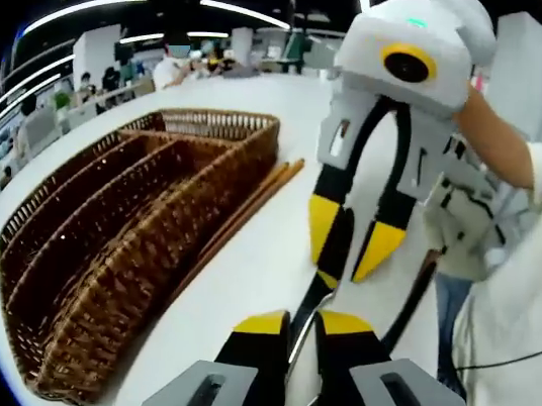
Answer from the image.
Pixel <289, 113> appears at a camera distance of 45.2 cm.
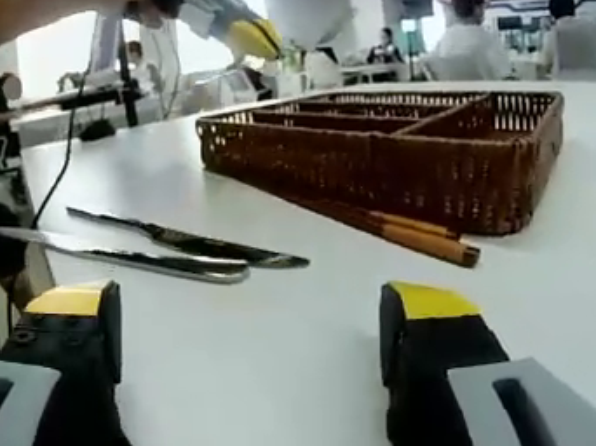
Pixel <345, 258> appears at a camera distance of 20.0 cm.
